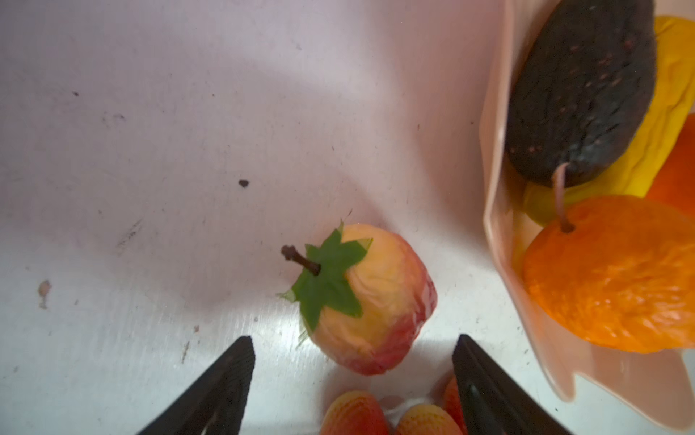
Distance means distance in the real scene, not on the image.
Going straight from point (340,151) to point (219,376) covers 96 mm.
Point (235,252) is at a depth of 114 mm.
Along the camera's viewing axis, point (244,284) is 117 mm out.
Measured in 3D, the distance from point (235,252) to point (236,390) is 53 mm.
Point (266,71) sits 109 mm from the camera.
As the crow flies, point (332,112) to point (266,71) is 34 mm.
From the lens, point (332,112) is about 119 mm away.
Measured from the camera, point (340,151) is 122 mm away.
